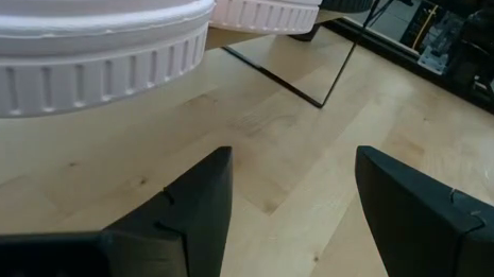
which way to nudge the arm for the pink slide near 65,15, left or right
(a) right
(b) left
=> b
